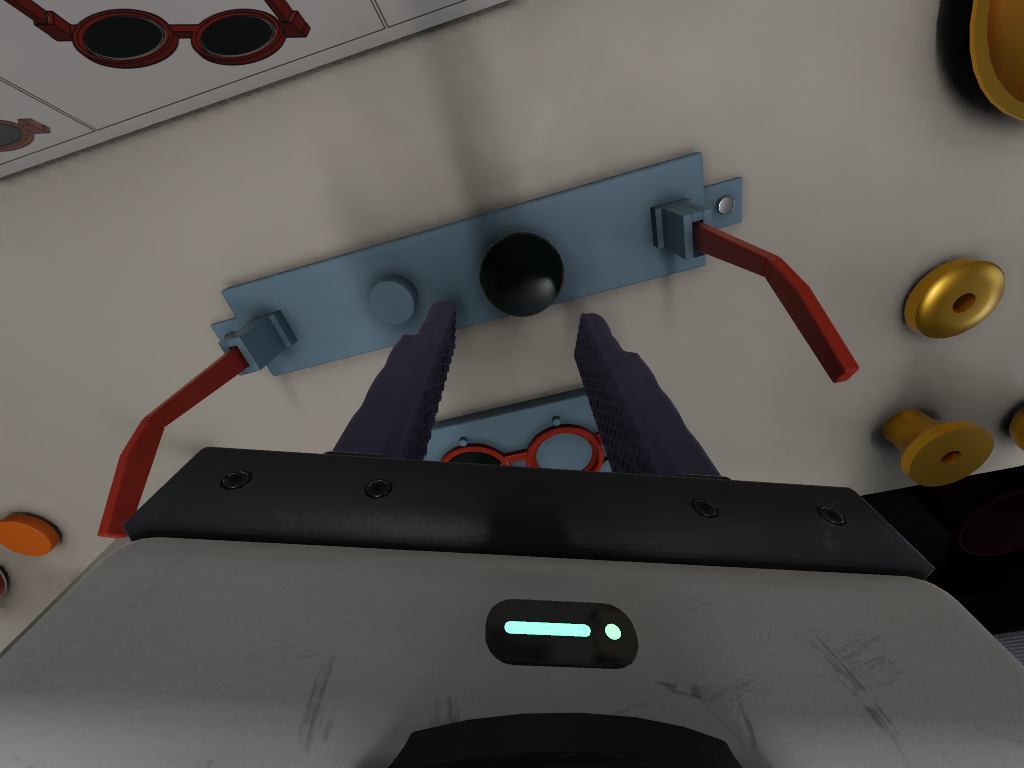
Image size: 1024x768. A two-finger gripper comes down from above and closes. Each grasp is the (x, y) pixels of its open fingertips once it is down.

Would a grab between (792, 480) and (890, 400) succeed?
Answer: No

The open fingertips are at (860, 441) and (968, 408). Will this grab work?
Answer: Yes

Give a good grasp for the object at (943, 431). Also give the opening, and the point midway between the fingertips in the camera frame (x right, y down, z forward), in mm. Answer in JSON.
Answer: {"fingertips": [[869, 465], [960, 395]], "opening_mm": 71, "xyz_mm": [289, 34, 297]}

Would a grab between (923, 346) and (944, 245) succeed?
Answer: Yes

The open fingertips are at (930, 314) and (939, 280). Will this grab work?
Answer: No

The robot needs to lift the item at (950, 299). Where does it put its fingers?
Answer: [[904, 346], [991, 239]]

